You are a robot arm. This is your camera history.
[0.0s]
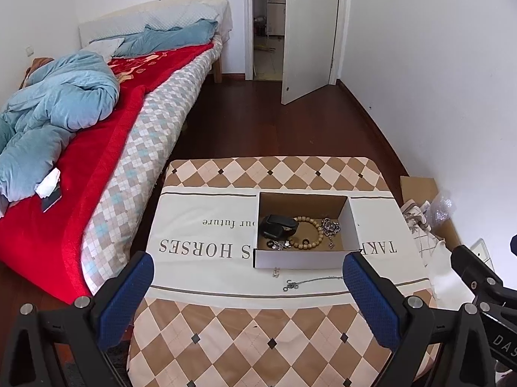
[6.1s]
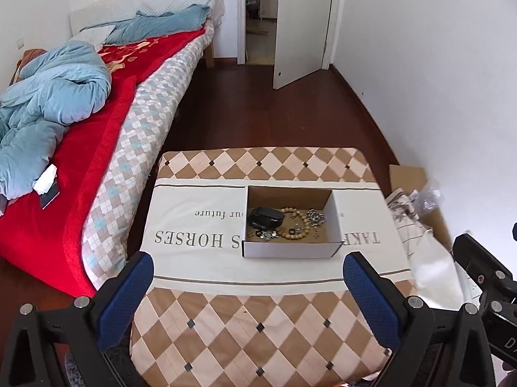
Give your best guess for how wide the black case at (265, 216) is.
The width across the black case at (265, 216) works out to 7 centimetres.

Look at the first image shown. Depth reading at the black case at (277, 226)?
The distance between the lens and the black case at (277, 226) is 41 centimetres.

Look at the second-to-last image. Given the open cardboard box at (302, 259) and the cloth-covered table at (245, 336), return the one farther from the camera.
Of the open cardboard box at (302, 259) and the cloth-covered table at (245, 336), the one sitting further away is the open cardboard box.

